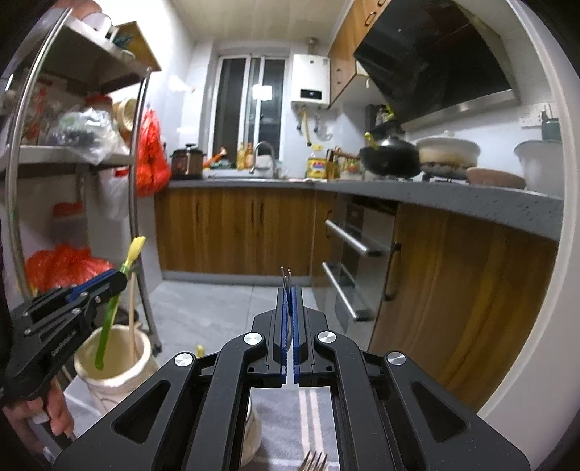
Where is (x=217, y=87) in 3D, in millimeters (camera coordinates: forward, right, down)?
(1829, -758, -1570)

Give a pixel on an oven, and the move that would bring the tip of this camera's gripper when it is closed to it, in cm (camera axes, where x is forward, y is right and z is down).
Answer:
[355,260], offset (63.8, 22.6, 3.8)

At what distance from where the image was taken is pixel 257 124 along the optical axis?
1985 millimetres

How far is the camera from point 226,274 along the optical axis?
1.61m

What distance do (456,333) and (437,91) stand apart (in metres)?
1.05

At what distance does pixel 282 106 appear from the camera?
1956 millimetres

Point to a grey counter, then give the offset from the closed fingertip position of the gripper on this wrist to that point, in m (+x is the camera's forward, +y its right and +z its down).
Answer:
(453,200), offset (0.133, 0.238, -0.094)

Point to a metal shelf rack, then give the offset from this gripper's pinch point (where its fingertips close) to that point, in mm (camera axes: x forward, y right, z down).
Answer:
(134,208), offset (572, -602, -156)

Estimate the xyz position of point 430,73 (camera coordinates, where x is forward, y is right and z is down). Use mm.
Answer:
(658, 642, -763)

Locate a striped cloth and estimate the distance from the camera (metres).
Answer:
(308, 416), 0.207 metres

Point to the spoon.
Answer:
[108,318]

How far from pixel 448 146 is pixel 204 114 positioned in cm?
203.6

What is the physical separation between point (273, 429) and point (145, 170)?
4.715 ft

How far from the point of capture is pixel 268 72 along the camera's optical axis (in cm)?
184.7

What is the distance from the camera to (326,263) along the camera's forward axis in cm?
107.4

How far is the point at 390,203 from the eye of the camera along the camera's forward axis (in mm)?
526

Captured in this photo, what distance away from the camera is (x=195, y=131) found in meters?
1.71

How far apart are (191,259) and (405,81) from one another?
71.80 inches

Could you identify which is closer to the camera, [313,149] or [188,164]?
[188,164]

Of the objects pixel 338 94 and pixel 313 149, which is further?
pixel 313 149

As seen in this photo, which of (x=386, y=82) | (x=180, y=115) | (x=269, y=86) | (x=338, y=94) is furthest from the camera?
(x=269, y=86)

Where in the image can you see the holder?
(112, 370)

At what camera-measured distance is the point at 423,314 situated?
35.6 cm
